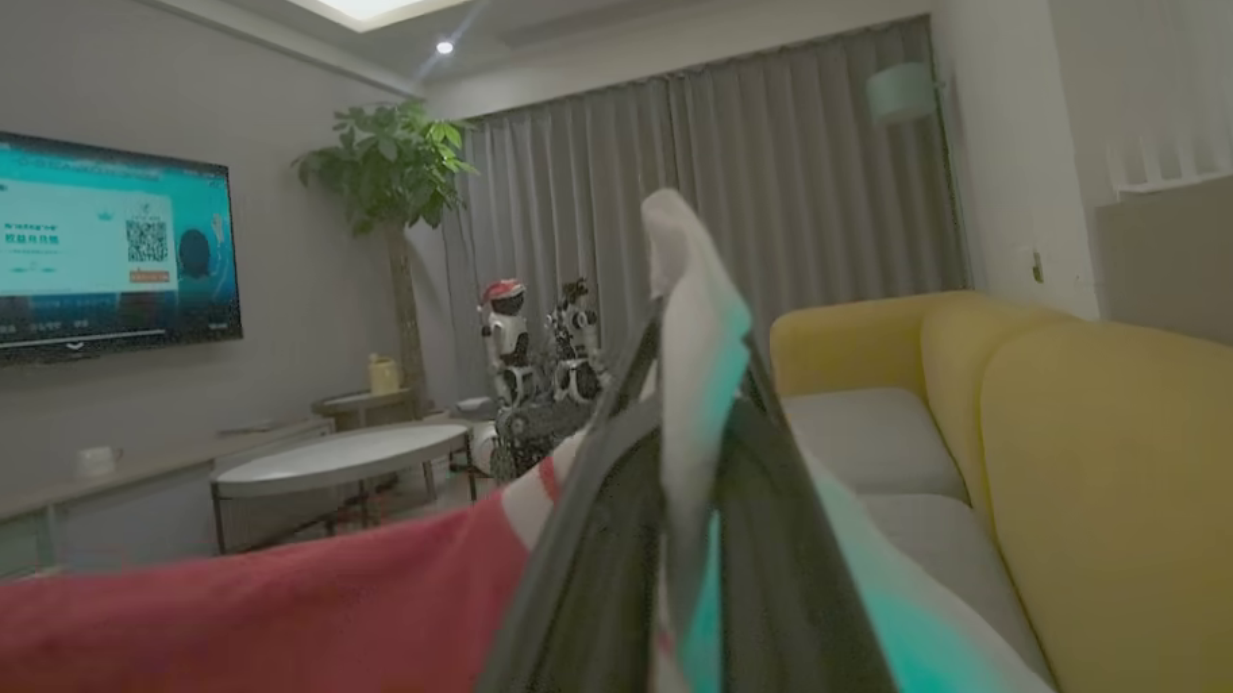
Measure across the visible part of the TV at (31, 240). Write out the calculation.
Real span ~ 70.1 cm
Edges: (31, 138), (31, 361)
Span in pixels = 361 - 138 = 223 px
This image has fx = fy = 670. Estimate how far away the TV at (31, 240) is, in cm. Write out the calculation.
Depth = focal length * real span / span in pixels = 670 * 70.1 / 223 = 210.6 cm
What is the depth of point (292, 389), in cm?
285.4
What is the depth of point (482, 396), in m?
4.030
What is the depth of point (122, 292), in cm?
224.0
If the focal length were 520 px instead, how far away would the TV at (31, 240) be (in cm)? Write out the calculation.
Depth = focal length * real span / span in pixels = 520 * 70.1 / 223 = 163.5 cm
